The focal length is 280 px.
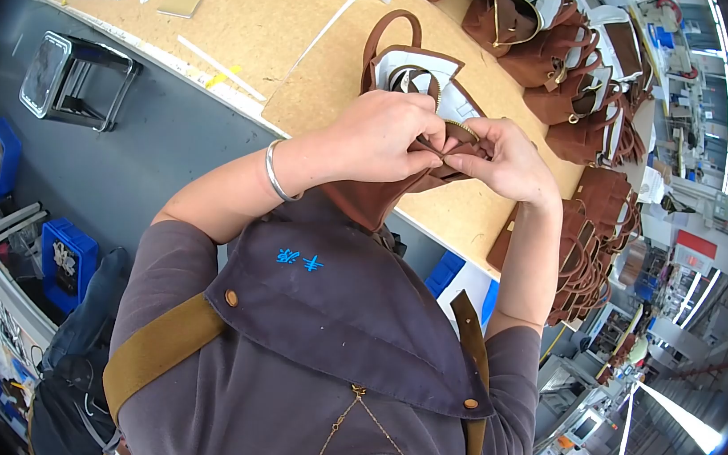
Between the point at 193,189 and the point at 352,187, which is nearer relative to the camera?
the point at 193,189

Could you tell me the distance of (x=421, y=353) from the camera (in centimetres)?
21.0

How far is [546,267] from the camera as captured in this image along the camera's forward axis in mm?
249

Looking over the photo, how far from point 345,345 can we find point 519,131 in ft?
0.758

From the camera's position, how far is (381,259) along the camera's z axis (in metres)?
0.275

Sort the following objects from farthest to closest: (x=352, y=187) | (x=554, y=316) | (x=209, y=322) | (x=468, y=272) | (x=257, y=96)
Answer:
1. (x=468, y=272)
2. (x=554, y=316)
3. (x=257, y=96)
4. (x=352, y=187)
5. (x=209, y=322)

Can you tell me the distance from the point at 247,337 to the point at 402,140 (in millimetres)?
183

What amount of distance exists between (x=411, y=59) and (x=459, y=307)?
1.112 ft

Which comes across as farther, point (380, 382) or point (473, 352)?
point (473, 352)

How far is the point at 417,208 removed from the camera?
1.927 feet

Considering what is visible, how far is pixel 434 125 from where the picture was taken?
223 millimetres

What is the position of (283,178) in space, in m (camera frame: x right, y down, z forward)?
(-0.067, -0.040, 0.219)

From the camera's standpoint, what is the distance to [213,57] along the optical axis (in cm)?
36.9

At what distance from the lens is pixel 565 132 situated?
575mm

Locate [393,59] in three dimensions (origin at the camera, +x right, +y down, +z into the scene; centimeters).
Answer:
(3.9, -21.7, 30.5)

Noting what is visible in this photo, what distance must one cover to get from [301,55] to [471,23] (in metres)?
0.385

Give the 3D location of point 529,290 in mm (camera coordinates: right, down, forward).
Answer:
(189, 74, 267)

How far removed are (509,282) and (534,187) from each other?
134 millimetres

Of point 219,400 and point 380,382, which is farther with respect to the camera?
point 380,382

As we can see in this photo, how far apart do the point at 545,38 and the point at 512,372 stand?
0.649 m

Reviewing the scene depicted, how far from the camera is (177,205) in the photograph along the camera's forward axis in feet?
0.732

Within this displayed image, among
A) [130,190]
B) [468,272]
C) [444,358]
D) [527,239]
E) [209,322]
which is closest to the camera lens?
[209,322]

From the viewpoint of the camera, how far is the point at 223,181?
224 millimetres
